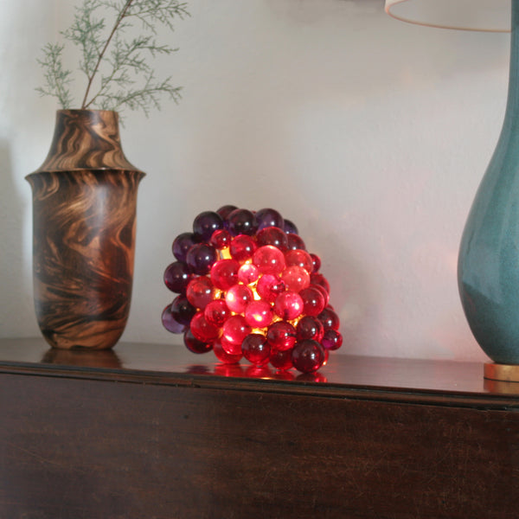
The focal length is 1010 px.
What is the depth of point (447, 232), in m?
1.39
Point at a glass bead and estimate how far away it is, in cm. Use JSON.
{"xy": [288, 305], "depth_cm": 117.2}
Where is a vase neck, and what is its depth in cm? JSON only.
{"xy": [86, 142], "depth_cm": 139.2}
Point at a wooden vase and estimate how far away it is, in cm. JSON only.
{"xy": [83, 233], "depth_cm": 136.3}
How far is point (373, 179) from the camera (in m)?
1.44
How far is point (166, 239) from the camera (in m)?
1.58
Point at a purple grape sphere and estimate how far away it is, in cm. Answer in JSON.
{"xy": [241, 222], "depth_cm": 125.7}
